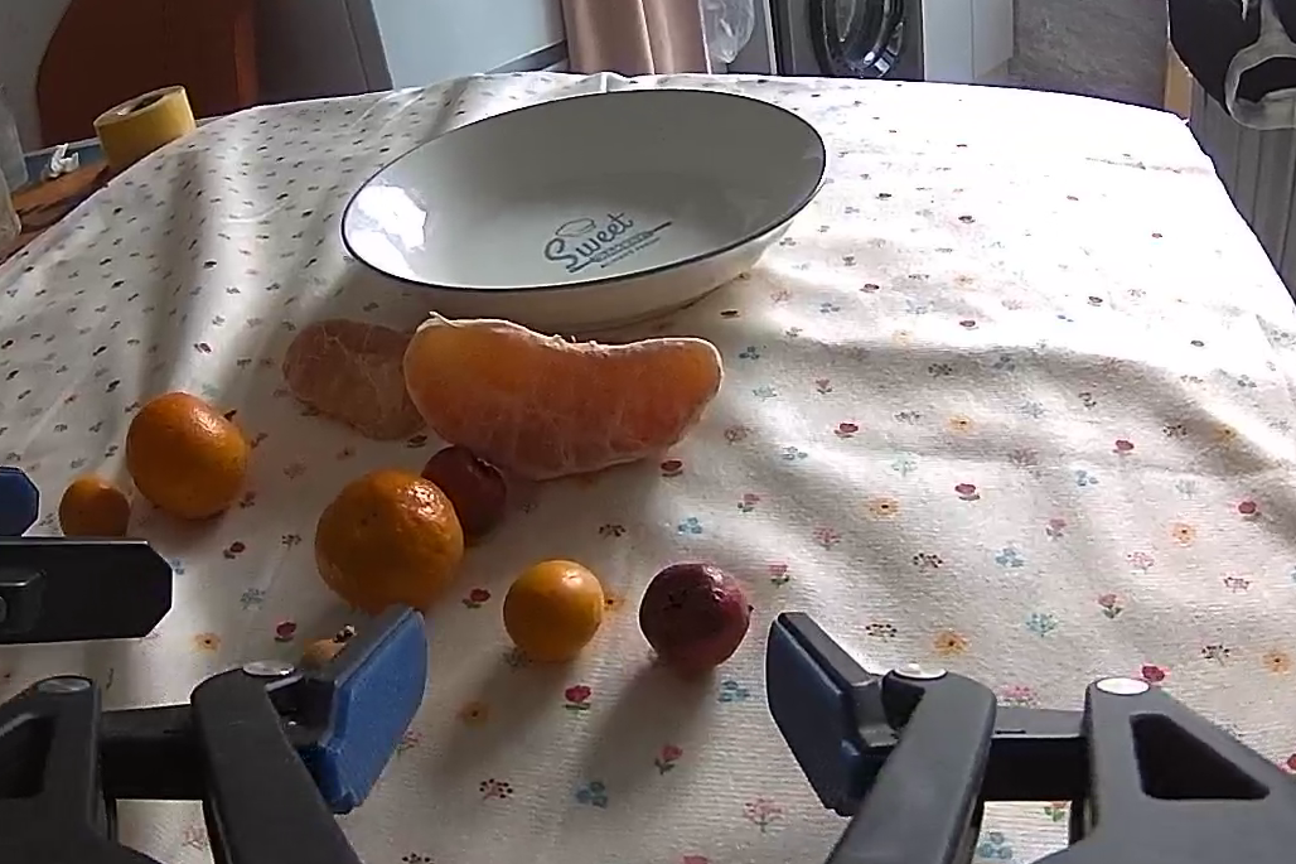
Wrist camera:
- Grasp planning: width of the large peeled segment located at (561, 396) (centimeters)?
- 4.2 cm
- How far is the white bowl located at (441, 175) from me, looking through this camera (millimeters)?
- 444 mm
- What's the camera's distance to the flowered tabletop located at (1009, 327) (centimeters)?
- 31.3 cm
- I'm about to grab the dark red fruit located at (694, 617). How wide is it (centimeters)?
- 2.6 cm
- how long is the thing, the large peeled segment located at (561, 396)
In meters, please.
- 0.087 m
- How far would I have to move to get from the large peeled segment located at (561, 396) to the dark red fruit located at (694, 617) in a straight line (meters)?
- 0.085 m
